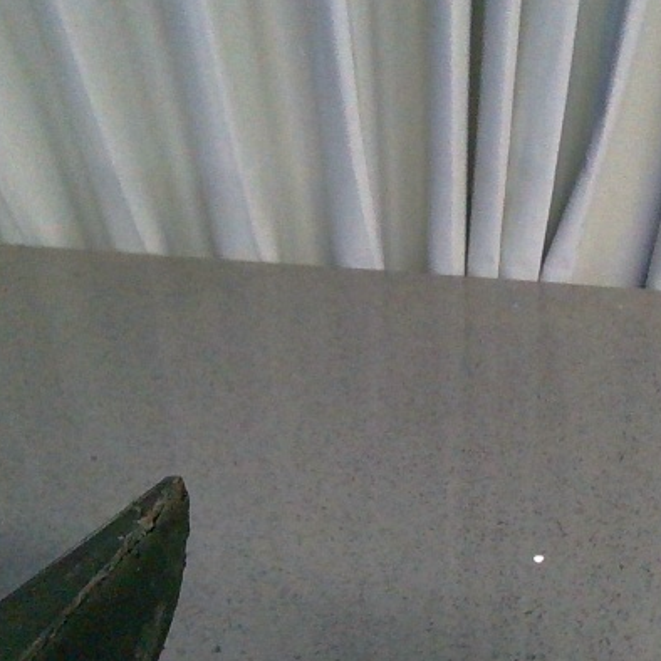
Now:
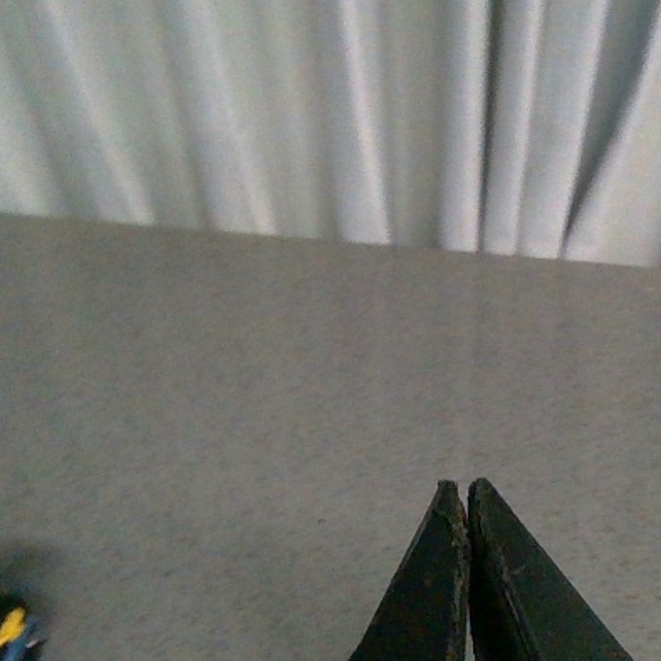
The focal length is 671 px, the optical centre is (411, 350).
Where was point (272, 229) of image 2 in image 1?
[275, 258]
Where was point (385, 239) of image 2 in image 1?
[379, 266]
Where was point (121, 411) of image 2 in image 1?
[141, 418]
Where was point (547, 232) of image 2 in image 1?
[527, 257]
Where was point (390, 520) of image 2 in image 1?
[385, 507]
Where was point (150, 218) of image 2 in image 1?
[162, 250]
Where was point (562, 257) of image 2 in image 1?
[541, 279]
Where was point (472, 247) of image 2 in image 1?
[459, 272]
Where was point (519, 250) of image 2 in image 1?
[501, 274]
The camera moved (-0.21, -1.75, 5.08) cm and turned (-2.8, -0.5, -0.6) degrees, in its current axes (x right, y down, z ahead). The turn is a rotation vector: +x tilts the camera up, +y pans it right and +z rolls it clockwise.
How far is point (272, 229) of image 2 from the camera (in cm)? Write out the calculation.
Match in image 1: (275, 258)
Lens distortion: small
With the camera's turn undone = (275, 258) rotated by (2.8, 0.5, 0.6) degrees = (281, 223)
Parallax in x = 281 - 272 = 9 px, too small to triangulate
Depth ~ 69.0 cm
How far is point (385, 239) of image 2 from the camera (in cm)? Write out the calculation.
Match in image 1: (379, 266)
Lens distortion: small
With the camera's turn undone = (379, 266) rotated by (2.8, 0.5, 0.6) degrees = (386, 232)
Parallax in y = 232 - 239 = -7 px, too small to triangulate
Depth ~ 66.0 cm
